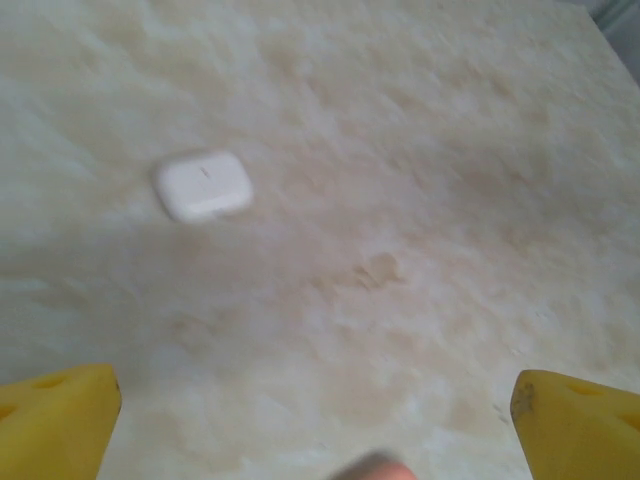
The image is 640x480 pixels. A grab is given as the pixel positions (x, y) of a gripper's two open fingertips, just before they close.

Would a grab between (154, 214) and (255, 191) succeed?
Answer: Yes

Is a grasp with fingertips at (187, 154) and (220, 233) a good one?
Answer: Yes

